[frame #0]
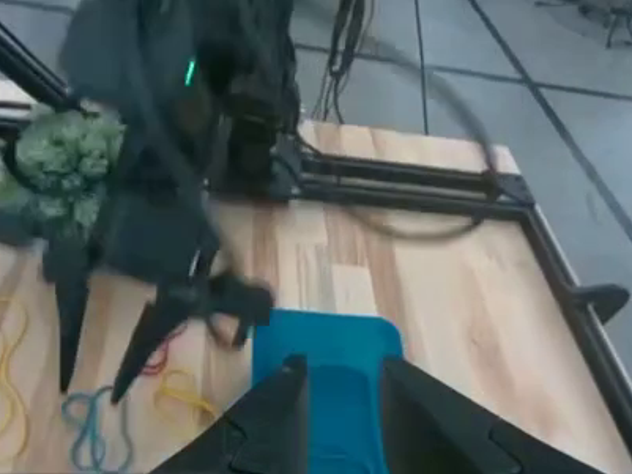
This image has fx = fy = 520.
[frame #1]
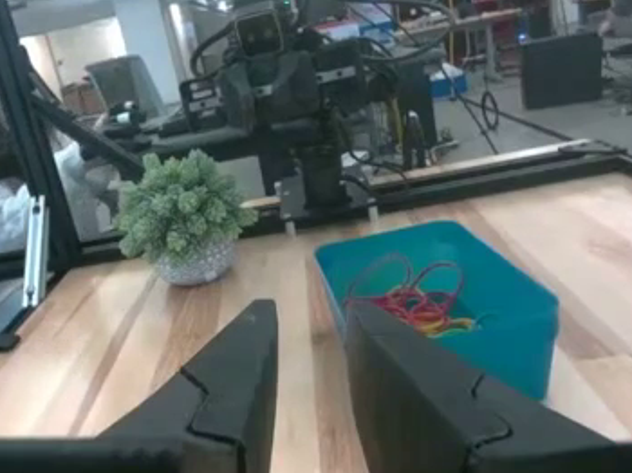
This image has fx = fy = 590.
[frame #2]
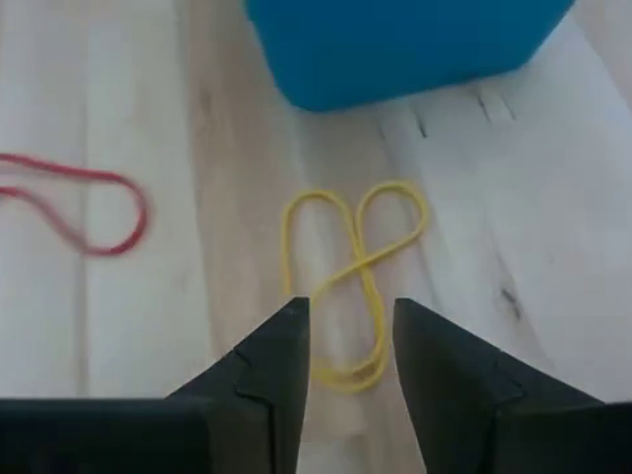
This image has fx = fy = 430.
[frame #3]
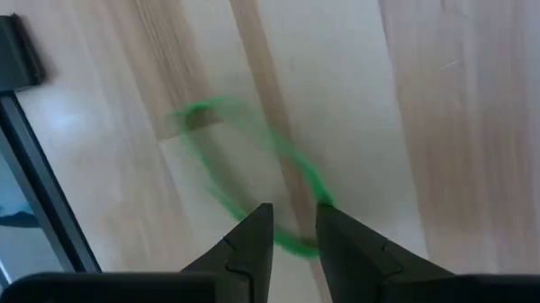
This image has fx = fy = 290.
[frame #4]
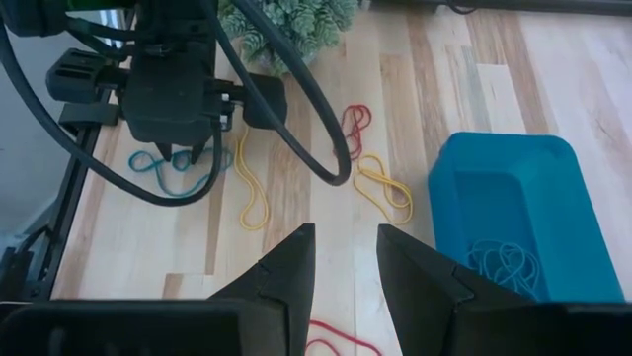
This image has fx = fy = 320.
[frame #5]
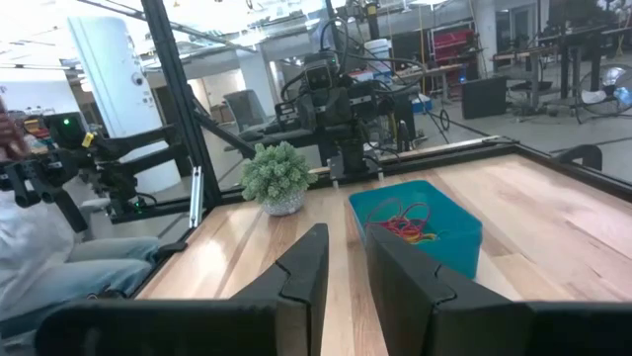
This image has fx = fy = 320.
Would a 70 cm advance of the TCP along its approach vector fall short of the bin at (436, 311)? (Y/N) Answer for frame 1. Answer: N
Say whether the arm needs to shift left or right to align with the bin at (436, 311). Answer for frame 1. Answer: right
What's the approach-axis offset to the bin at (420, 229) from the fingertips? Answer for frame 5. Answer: approximately 32.6 cm
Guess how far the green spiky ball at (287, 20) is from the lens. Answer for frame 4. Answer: approximately 29.0 cm
